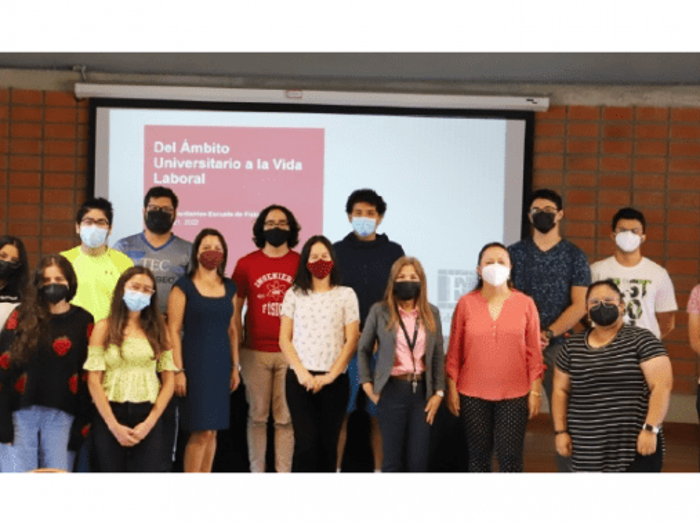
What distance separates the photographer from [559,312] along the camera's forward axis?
4.92 m

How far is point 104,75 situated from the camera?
6.92 m

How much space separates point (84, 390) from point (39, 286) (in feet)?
1.42

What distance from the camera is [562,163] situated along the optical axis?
7124mm

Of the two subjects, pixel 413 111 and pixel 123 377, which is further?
pixel 413 111

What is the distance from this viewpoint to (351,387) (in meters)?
4.76

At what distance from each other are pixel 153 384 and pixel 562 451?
1.60 m

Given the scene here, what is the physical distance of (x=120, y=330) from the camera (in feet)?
13.8

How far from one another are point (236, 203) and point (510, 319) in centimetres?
282

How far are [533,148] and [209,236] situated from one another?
310cm

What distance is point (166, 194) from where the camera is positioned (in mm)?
4836

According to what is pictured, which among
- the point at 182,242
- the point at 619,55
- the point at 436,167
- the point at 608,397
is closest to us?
the point at 608,397

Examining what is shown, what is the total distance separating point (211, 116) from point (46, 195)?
1.18 meters

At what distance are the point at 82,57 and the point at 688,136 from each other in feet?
12.5

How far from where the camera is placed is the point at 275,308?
477 cm

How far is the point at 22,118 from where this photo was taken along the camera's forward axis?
691cm

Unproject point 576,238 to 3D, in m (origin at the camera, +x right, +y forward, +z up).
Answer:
(1.47, 7.16, 0.16)

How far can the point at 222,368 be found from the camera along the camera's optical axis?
455 centimetres

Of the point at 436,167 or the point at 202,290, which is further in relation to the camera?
the point at 436,167

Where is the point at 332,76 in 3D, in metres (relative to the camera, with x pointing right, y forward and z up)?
(-0.11, 6.88, 1.16)

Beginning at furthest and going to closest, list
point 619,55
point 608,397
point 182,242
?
point 619,55, point 182,242, point 608,397

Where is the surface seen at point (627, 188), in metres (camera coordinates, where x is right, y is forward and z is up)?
(1.78, 7.11, 0.47)
